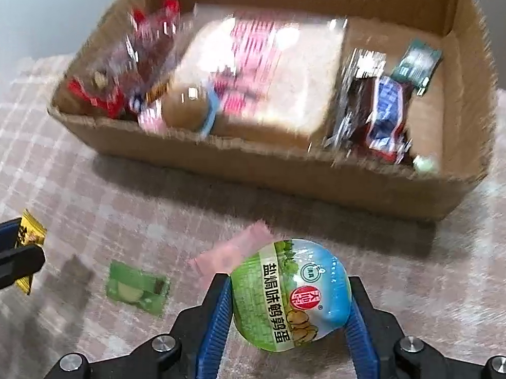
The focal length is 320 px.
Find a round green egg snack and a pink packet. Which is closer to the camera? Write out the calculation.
Round green egg snack: pixel (291, 290), depth ~ 10.2 cm
Pink packet: pixel (225, 255), depth ~ 17.4 cm
Comparison: 10.2 < 17.4
Answer: round green egg snack
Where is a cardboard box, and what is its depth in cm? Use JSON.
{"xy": [434, 10], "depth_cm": 18.5}
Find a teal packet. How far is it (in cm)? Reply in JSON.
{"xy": [416, 67], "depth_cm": 18.8}
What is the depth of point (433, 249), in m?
0.160
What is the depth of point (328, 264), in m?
0.107
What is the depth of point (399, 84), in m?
0.169
